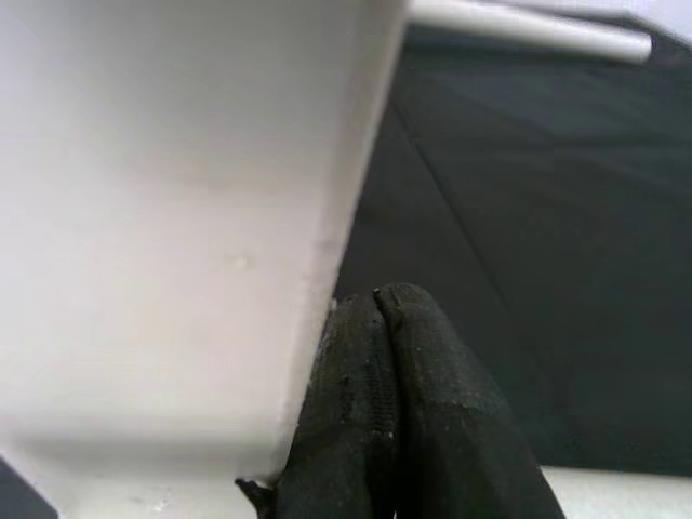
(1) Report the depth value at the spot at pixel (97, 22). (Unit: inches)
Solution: The distance from the camera to the spot at pixel (97, 22) comes out to 1.6 inches.
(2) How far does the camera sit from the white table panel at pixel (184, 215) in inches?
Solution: Looking through the camera, the white table panel at pixel (184, 215) is about 1.8 inches away.
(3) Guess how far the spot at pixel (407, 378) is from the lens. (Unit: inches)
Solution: From where the picture was taken, the spot at pixel (407, 378) is about 2.7 inches away.
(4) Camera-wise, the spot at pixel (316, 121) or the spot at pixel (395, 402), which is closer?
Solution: Between the spot at pixel (395, 402) and the spot at pixel (316, 121), the nearer to the camera turns out to be the spot at pixel (316, 121).
